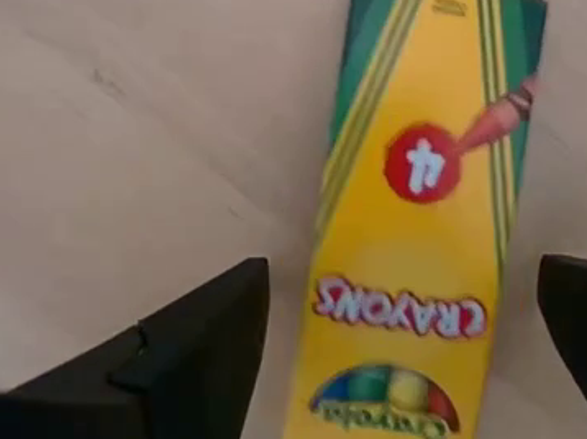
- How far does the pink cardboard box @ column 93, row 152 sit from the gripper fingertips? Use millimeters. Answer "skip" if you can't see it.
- skip
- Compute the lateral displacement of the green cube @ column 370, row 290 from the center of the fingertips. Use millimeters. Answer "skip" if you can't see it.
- skip
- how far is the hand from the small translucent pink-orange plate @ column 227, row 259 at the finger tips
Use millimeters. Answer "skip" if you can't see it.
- skip
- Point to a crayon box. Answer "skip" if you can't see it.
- column 422, row 218
